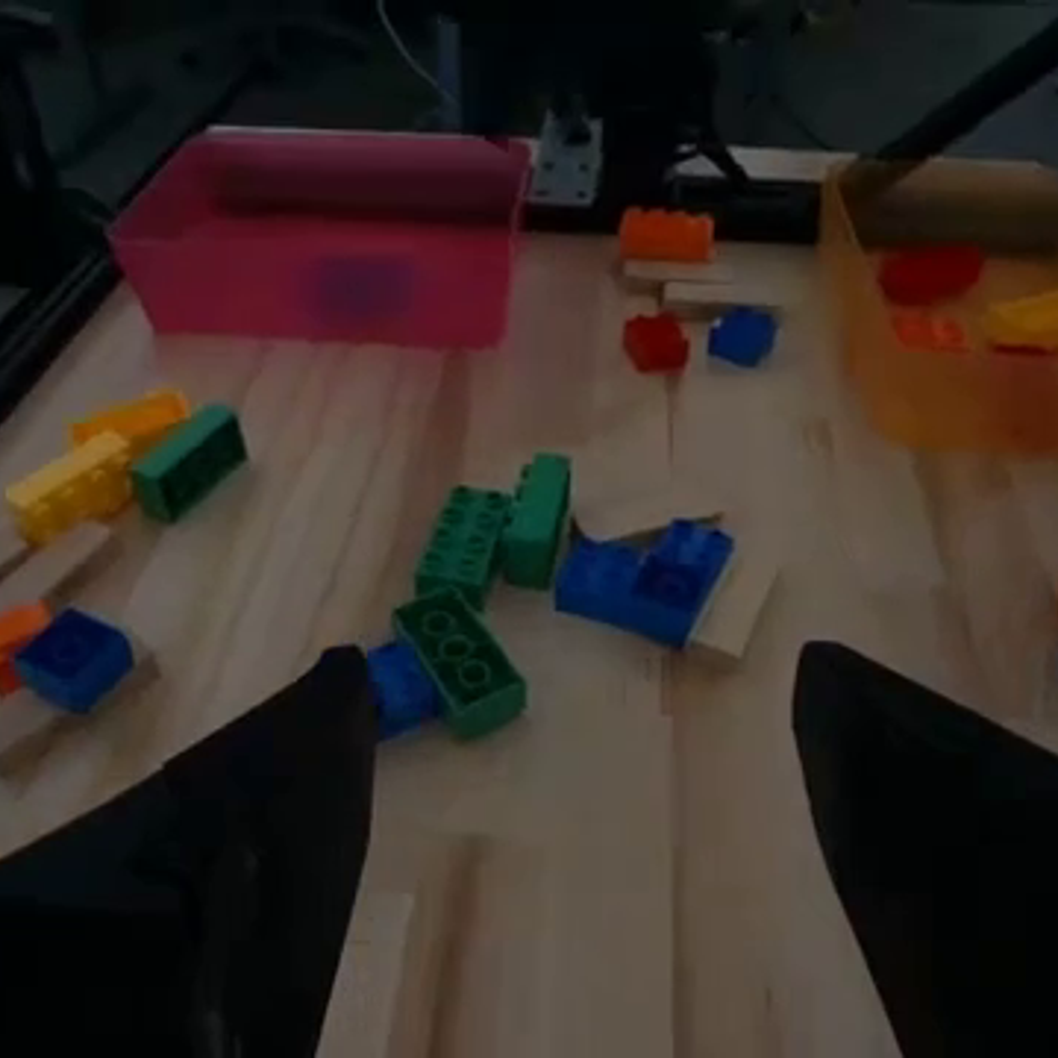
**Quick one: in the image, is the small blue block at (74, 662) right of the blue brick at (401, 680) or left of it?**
left

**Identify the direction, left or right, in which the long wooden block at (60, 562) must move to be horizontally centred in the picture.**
right

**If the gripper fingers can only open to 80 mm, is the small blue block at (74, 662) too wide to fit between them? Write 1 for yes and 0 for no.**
0

